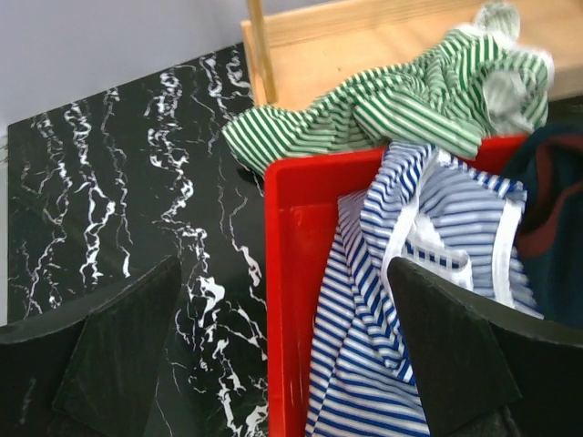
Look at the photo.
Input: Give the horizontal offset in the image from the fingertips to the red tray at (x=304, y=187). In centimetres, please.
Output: 1.4 centimetres to the right or so.
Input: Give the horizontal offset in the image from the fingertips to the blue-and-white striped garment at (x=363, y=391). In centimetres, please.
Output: 6.0 centimetres to the right or so.
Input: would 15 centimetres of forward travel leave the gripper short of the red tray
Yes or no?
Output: yes
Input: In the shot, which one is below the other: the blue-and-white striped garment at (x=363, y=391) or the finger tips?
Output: In the shot, the blue-and-white striped garment at (x=363, y=391) is below the finger tips.
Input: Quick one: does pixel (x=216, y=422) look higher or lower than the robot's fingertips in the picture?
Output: Pixel (x=216, y=422) is lower in the picture.
